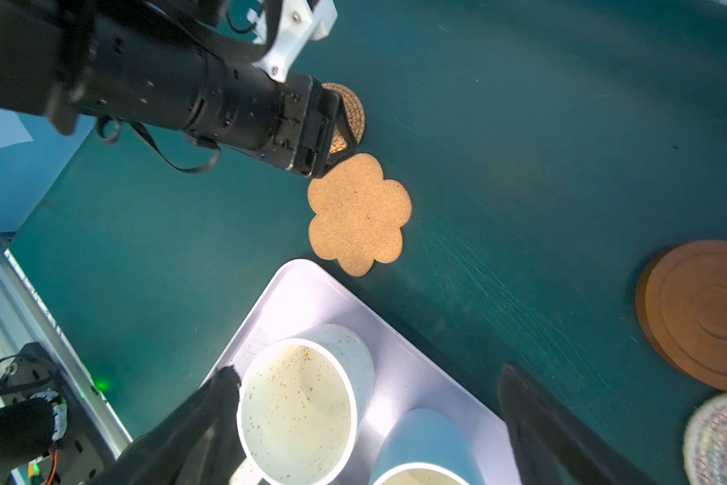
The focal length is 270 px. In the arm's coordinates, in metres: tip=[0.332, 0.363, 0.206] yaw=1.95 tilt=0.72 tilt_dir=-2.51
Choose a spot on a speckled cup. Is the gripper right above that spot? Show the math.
Speckled cup: at (308, 382)
Going straight down, the gripper lands at: (399, 321)
Error right in the image ≈ -0.094 m
Error up in the image ≈ -0.055 m
Image right, in the arm's axes = (cos(yaw), sin(yaw)) = (cos(1.95), sin(1.95)) = (-0.370, 0.929)
Image up, in the arm's axes = (-sin(yaw), cos(yaw)) = (-0.929, -0.370)
Move = error right × image right + error up × image up = -0.094 × (-0.370, 0.929) + (-0.055) × (-0.929, -0.370) = (0.086, -0.067) m
Target = tip + move = (0.332, 0.363) + (0.086, -0.067) = (0.418, 0.296) m
Distance to move = √(0.086² + (-0.067)²) = 0.109 m
Lined up (within 0.02 m)? 0.109 ≥ 0.02, so no
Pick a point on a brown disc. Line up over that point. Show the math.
Brown disc: at (672, 287)
Going straight down, the gripper lands at: (399, 321)
Error right in the image ≈ 0.227 m
Error up in the image ≈ 0.030 m
Image right, in the arm's axes = (cos(yaw), sin(yaw)) = (cos(1.95), sin(1.95)) = (-0.370, 0.929)
Image up, in the arm's axes = (-sin(yaw), cos(yaw)) = (-0.929, -0.370)
Move = error right × image right + error up × image up = 0.227 × (-0.370, 0.929) + 0.030 × (-0.929, -0.370) = (-0.112, 0.200) m
Target = tip + move = (0.332, 0.363) + (-0.112, 0.200) = (0.220, 0.563) m
Distance to move = √((-0.112)² + 0.200²) = 0.229 m
Lined up before the move (within 0.02 m)? 0.229 ≥ 0.02, so no
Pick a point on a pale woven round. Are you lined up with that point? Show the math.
Pale woven round: at (356, 115)
Going straight down, the gripper lands at: (399, 321)
Error right in the image ≈ -0.043 m
Error up in the image ≈ 0.219 m
Image right, in the arm's axes = (cos(yaw), sin(yaw)) = (cos(1.95), sin(1.95)) = (-0.370, 0.929)
Image up, in the arm's axes = (-sin(yaw), cos(yaw)) = (-0.929, -0.370)
Move = error right × image right + error up × image up = -0.043 × (-0.370, 0.929) + 0.219 × (-0.929, -0.370) = (-0.188, -0.121) m
Target = tip + move = (0.332, 0.363) + (-0.188, -0.121) = (0.144, 0.242) m
Distance to move = √((-0.188)² + (-0.121)²) = 0.224 m
Lined up (within 0.02 m)? 0.224 ≥ 0.02, so no
